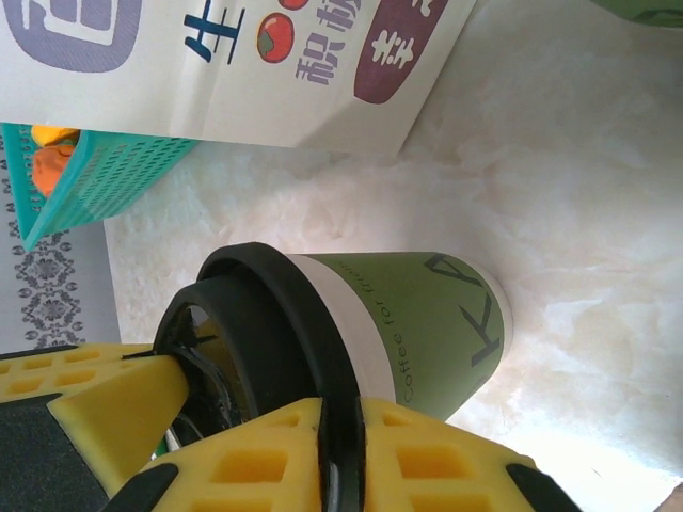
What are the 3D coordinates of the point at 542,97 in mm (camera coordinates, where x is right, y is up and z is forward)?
(78, 63, 162)

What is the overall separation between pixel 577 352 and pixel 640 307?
0.094ft

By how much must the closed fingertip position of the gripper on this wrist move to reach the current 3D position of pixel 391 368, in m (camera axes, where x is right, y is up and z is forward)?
(0.012, 0.007, 0.016)

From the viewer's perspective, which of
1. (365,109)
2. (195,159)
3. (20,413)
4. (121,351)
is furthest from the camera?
(195,159)

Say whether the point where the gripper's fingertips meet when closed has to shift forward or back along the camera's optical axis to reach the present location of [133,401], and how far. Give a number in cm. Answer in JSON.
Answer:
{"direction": "forward", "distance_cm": 2.7}

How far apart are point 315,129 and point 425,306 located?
0.09 meters

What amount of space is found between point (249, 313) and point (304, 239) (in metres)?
0.17

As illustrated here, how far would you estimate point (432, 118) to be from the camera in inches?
7.77

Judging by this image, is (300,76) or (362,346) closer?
(362,346)

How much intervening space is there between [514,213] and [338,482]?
130mm

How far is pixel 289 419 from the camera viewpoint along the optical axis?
0.08 metres

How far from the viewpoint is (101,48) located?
0.11 meters

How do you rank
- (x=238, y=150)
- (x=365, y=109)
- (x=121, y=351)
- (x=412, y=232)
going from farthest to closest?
(x=238, y=150)
(x=412, y=232)
(x=365, y=109)
(x=121, y=351)

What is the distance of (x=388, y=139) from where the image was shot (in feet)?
0.66

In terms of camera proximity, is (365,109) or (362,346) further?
(365,109)

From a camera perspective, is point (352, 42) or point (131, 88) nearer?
point (131, 88)

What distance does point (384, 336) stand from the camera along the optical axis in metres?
0.11

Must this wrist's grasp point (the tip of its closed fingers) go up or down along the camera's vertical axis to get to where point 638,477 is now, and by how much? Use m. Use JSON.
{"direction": "down", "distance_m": 0.045}

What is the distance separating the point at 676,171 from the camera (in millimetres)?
135

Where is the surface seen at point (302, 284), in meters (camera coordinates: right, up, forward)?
(-0.010, -0.006, 0.105)

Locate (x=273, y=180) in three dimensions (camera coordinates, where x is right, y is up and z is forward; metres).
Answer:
(-0.048, 0.056, 0.294)

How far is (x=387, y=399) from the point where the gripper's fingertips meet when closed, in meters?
0.02

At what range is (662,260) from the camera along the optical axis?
141 millimetres

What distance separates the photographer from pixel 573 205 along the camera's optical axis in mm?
158

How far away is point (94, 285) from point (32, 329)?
0.10 metres

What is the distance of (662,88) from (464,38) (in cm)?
8.0

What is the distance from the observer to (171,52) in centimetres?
11.6
